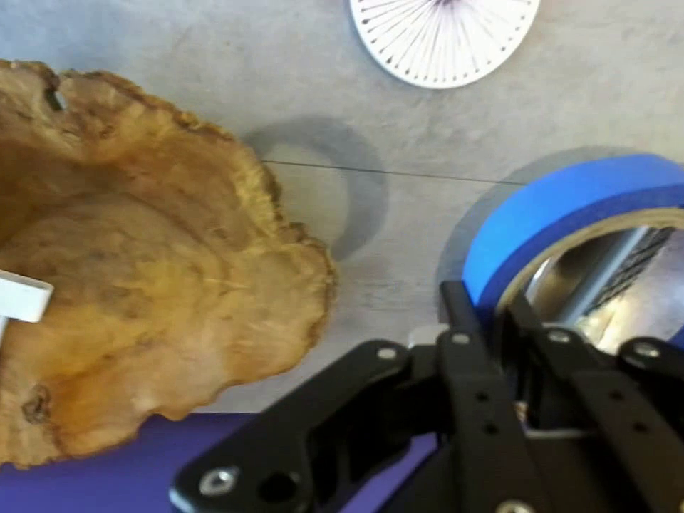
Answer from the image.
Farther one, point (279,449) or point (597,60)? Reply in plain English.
Point (597,60) lies farther out.
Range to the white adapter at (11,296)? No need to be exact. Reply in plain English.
It's roughly 0.35 meters from the lens.
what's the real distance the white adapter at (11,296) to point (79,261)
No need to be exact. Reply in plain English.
About 0.05 meters.
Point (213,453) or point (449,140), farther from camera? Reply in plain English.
Point (449,140) is deeper.
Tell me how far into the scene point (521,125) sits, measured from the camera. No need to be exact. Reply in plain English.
Close to 0.33 meters.
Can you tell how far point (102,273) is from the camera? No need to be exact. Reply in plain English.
Around 0.35 meters.
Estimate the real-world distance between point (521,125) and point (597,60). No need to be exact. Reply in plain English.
Estimated: 0.06 meters.
